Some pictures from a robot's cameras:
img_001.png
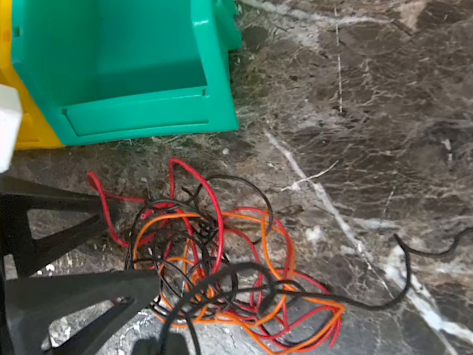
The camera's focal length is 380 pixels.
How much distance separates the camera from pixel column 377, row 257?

22.8 centimeters from the camera.

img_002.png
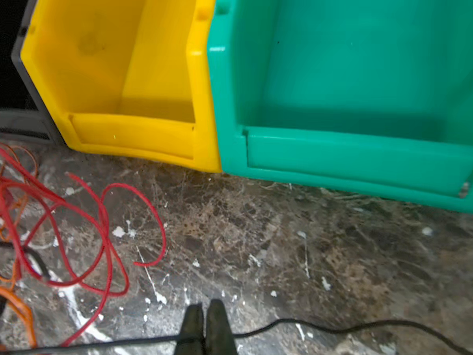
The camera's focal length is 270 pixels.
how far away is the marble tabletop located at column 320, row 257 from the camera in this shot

15.9 centimeters.

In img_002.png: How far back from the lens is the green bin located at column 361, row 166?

Estimated at 12.5 centimeters.

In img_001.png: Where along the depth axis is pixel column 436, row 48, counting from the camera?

22.3 centimeters from the camera.

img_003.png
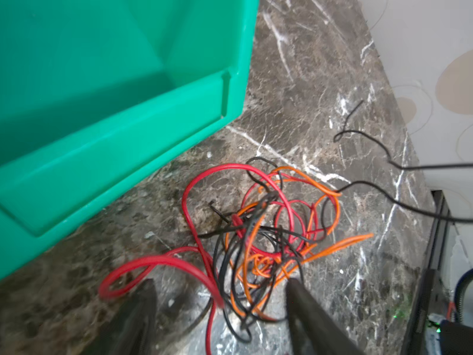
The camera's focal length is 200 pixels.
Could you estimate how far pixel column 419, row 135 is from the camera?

Roughly 45.5 centimeters.

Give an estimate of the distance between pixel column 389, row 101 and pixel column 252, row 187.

Around 36.4 centimeters, point to point.

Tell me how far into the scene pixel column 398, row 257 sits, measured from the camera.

28.4 centimeters from the camera.

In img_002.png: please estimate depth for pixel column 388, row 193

Approximately 12.9 centimeters.

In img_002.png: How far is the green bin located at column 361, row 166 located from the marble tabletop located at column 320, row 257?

Just about 5.9 centimeters.

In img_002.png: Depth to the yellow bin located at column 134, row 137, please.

That's 15.9 centimeters.

